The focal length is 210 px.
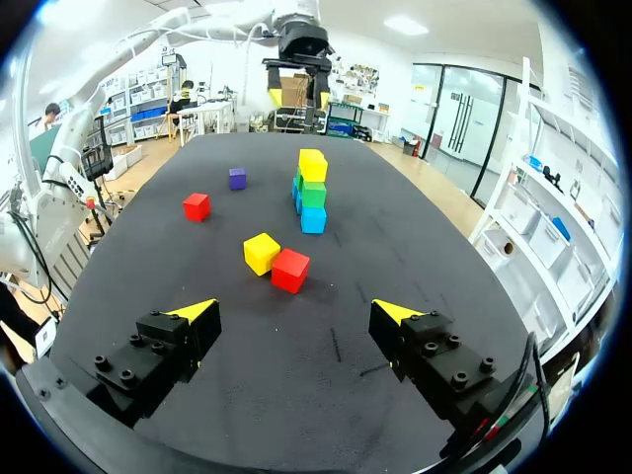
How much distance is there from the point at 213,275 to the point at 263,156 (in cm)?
39.3

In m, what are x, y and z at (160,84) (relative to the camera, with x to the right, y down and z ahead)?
(-2.879, -2.953, 2.694)

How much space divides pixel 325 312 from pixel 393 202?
0.977ft

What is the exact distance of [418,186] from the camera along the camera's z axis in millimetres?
2544

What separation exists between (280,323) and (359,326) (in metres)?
0.079

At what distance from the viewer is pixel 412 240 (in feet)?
1.017

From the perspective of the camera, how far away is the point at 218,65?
291.6cm

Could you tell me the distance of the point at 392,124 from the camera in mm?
4215

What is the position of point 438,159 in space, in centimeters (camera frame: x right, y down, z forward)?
(283.1, -146.6, 349.0)

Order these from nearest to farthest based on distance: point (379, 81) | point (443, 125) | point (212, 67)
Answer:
point (212, 67), point (443, 125), point (379, 81)

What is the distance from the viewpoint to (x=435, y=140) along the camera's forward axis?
350.2 cm

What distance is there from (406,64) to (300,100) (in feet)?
9.333

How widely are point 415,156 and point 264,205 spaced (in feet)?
15.166

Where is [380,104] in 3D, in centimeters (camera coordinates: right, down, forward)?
(180.0, -290.7, 394.5)

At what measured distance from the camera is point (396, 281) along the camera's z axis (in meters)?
0.239

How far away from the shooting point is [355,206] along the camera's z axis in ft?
1.212

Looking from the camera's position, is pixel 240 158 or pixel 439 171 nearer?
pixel 240 158

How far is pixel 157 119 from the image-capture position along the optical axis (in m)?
3.202

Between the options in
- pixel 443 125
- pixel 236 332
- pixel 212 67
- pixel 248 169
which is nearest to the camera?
pixel 236 332

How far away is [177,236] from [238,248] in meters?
0.096

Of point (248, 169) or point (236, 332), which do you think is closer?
point (236, 332)

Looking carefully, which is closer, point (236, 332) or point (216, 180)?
point (236, 332)

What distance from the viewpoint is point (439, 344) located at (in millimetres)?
56
